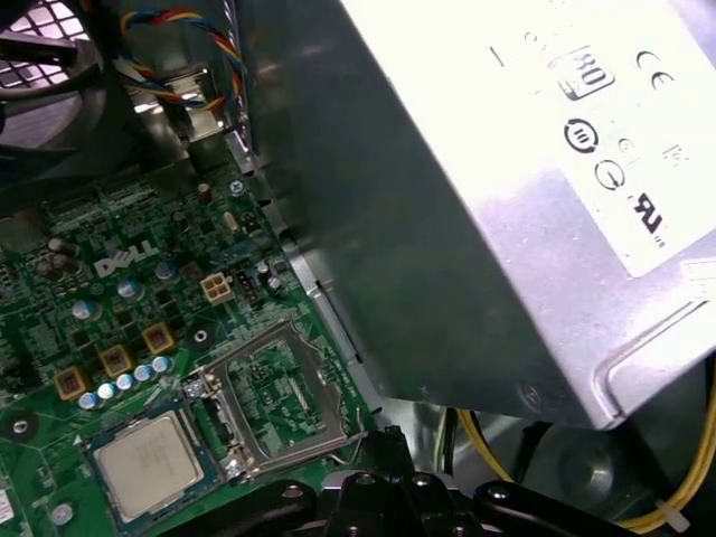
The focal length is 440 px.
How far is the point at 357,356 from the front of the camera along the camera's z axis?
0.21 m

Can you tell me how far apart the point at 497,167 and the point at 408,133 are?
16 millimetres

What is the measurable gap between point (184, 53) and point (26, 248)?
10.8cm

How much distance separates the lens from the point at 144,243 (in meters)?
0.20

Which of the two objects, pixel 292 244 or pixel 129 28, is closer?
pixel 129 28

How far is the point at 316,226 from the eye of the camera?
6.57 inches

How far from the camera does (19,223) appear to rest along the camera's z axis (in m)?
0.18

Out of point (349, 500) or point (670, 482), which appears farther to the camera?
point (670, 482)

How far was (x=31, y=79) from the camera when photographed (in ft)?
0.46

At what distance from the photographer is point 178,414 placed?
0.593 ft

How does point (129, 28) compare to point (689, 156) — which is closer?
point (689, 156)

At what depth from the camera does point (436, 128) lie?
7.3cm

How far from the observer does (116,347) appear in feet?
0.59

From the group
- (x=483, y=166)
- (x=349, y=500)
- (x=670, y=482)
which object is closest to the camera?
(x=483, y=166)

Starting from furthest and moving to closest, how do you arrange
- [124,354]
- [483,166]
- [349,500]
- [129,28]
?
[124,354] > [129,28] > [349,500] > [483,166]

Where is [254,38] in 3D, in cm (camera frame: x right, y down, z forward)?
(-3.0, -6.8, 12.8)

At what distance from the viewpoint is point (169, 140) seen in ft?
0.59

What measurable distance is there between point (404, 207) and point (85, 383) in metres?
0.16

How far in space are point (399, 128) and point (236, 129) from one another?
6.59 inches

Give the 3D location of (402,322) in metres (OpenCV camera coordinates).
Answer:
(0.013, 0.014, 0.127)

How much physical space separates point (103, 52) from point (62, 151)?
4.4cm

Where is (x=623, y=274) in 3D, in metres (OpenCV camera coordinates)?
(0.043, 0.000, 0.071)
